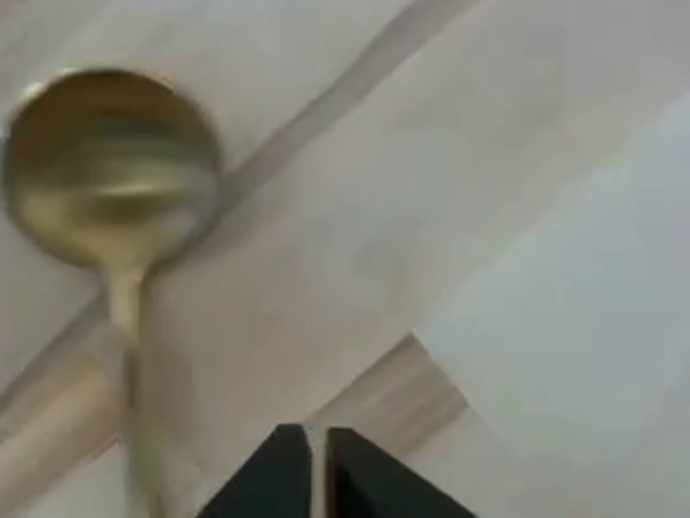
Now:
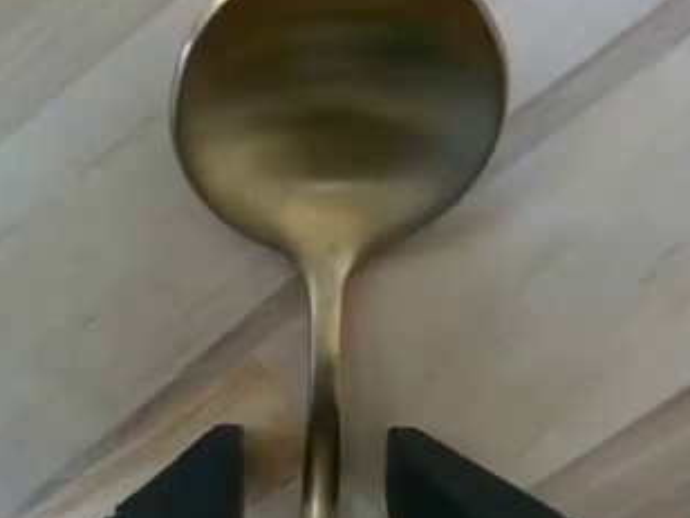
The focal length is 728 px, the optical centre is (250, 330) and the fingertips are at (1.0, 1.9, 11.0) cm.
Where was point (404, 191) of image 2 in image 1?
[172, 220]
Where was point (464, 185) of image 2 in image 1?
[212, 216]
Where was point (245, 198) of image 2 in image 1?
[60, 233]
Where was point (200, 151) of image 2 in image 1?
[24, 203]
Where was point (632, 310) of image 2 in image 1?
[351, 292]
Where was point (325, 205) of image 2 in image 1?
[118, 233]
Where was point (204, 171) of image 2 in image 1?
[29, 217]
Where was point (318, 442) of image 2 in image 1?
[133, 407]
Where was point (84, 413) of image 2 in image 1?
out of view
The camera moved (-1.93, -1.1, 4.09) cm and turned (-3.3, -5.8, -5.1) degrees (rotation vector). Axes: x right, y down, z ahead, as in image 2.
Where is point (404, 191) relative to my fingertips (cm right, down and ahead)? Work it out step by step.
Match in image 1: (172, 220)
Lens distortion: small
Without the rotation = (172, 220) rotated by (3.3, 5.8, 5.1) degrees = (257, 174)
Shift in x = 257 - 404 = -147 px
Pixels from centre = 257 - 250 = 7 px
Depth = (focal length * move right - pixels from centre * move ahead) / shift = (728 * (-1.93) - 7 * 4.09) / (-147) = (-1405.04 - 28.63) / (-147) = -1433.67 / (-147) = 9.8 cm
Right of the camera = (x - centre x) * depth / focal length = (404 - 250) * 9.8 / 728 = 2.1 cm
Down from the camera = (y - centre y) * depth / focal length = (191 - 330) * 9.8 / 728 = -1.9 cm
Offset = (right, down, depth) - fingertips = (2.1, -1.9, 9.8) - (1.0, 1.9, 11.0) = (1.1, -3.8, -1.2) cm
Between the fingers? no
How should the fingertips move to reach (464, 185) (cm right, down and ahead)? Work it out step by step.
Match in image 1: (212, 216)
Lens distortion: small
Without the rotation = (212, 216) rotated by (3.3, 5.8, 5.1) degrees = (298, 173)
Shift in x = 298 - 464 = -166 px
Pixels from centre = 298 - 250 = 48 px
Depth = (focal length * move right - pixels from centre * move ahead) / shift = (728 * (-1.93) - 48 * 4.09) / (-166) = (-1405.04 - 196.32) / (-166) = -1601.36 / (-166) = 9.6 cm
Right of the camera = (x - centre x) * depth / focal length = (464 - 250) * 9.6 / 728 = 2.8 cm
Down from the camera = (y - centre y) * depth / focal length = (185 - 330) * 9.6 / 728 = -1.9 cm
Offset = (right, down, depth) - fingertips = (2.8, -1.9, 9.6) - (1.0, 1.9, 11.0) = (1.8, -3.8, -1.4) cm
Between the fingers? no
